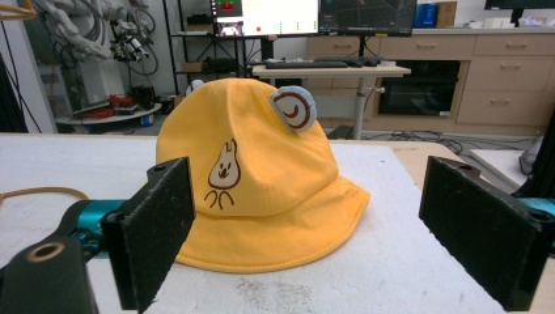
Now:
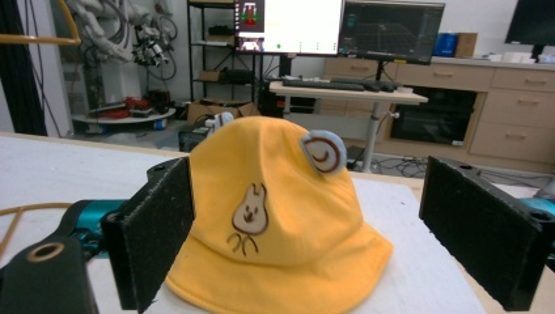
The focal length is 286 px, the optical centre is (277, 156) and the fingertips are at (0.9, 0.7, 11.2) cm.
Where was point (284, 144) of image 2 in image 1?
[254, 102]
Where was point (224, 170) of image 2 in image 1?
[198, 134]
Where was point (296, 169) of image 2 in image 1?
[268, 126]
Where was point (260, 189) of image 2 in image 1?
[231, 145]
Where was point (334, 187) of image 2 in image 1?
[308, 142]
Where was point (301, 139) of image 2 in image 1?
[271, 96]
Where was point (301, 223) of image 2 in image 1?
[274, 174]
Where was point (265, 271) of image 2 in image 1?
[243, 223]
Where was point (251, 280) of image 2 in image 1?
[231, 233]
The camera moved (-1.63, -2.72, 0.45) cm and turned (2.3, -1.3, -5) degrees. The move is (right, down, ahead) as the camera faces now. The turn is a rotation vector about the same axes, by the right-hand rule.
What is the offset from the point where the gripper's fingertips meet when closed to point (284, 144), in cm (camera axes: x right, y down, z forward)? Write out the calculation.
Same point in image 1: (254, 102)
Lens distortion: small
With the camera's turn undone = (254, 102) rotated by (-2.3, 1.3, 5) degrees = (265, 112)
Shift in y = 112 - 144 = -32 px
Pixels from centre = 112 - 156 = -44 px
Depth = (focal length * move down - pixels from centre * move ahead) / shift = (286 * (-2.72) - (-44) * 0.45) / (-32) = (-777.92 - (-19.8)) / (-32) = -758.12 / (-32) = 23.7 cm
Right of the camera = (x - centre x) * depth / focal length = (284 - 277) * 23.7 / 286 = 0.6 cm
Down from the camera = (y - centre y) * depth / focal length = (144 - 156) * 23.7 / 286 = -1.0 cm
Offset = (right, down, depth) - fingertips = (0.6, -1.0, 23.7) - (0.9, 0.7, 11.2) = (-0.3, -1.7, 12.5) cm
Would the fingertips close on that exact spot? no
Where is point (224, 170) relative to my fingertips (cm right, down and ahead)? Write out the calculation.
Same point in image 1: (198, 134)
Lens distortion: small
With the camera's turn undone = (198, 134) rotated by (-2.3, 1.3, 5) degrees = (207, 139)
Shift in y = 139 - 170 = -31 px
Pixels from centre = 139 - 156 = -17 px
Depth = (focal length * move down - pixels from centre * move ahead) / shift = (286 * (-2.72) - (-17) * 0.45) / (-31) = (-777.92 - (-7.65)) / (-31) = -770.27 / (-31) = 24.8 cm
Right of the camera = (x - centre x) * depth / focal length = (224 - 277) * 24.8 / 286 = -4.6 cm
Down from the camera = (y - centre y) * depth / focal length = (170 - 156) * 24.8 / 286 = 1.2 cm
Offset = (right, down, depth) - fingertips = (-4.6, 1.2, 24.8) - (0.9, 0.7, 11.2) = (-5.5, 0.5, 13.6) cm
Would the fingertips close on that exact spot? no
